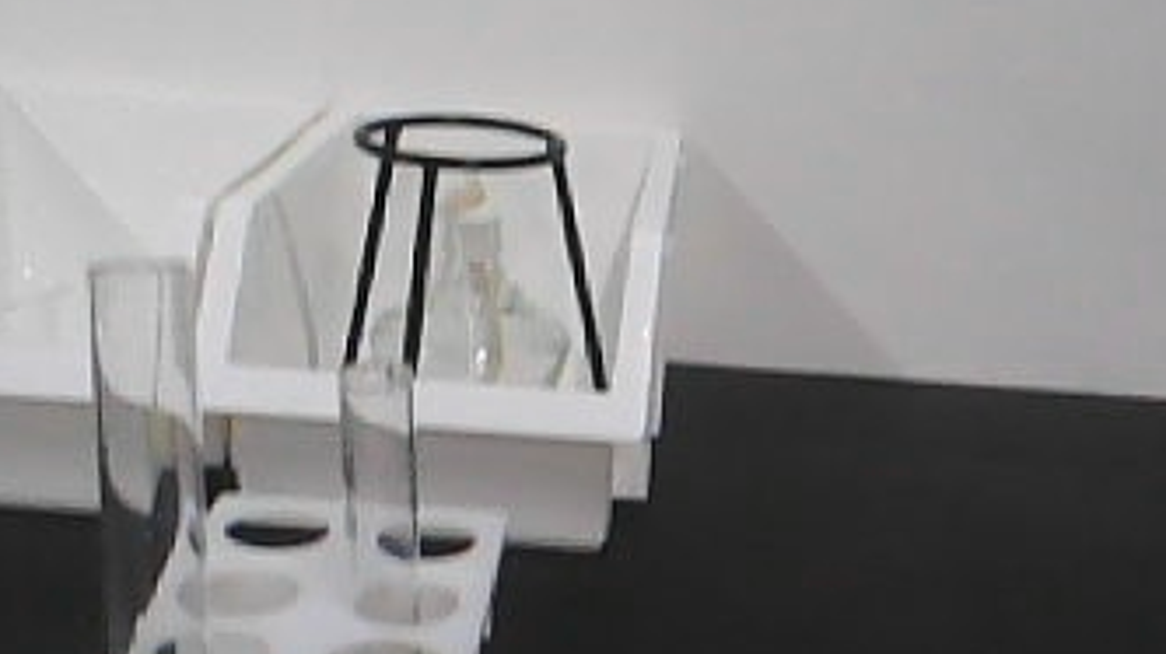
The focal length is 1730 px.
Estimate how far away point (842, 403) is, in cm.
77.6
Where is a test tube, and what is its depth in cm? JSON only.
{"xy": [141, 295], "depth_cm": 27.0}
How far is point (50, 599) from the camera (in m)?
0.553
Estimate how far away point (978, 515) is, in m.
0.670
